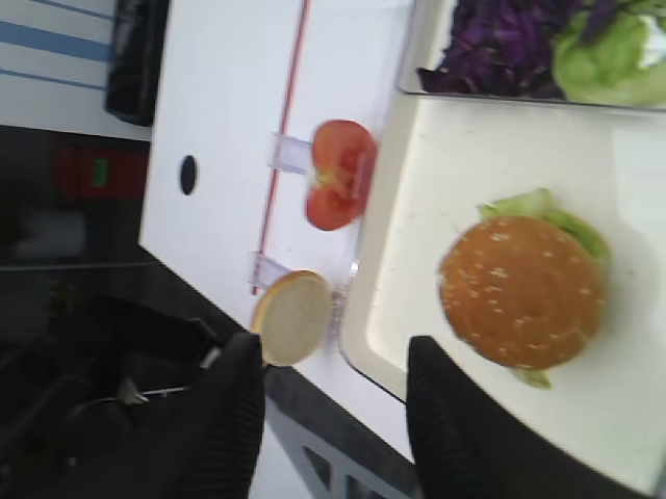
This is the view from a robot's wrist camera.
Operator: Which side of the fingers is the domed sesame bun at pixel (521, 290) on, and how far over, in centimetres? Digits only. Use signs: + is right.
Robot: 9.9
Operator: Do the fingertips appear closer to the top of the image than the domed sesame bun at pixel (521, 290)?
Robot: no
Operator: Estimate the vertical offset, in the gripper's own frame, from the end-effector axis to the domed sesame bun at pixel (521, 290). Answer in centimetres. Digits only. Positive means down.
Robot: 5.2
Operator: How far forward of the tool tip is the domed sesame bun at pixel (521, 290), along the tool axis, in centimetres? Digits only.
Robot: 13.9
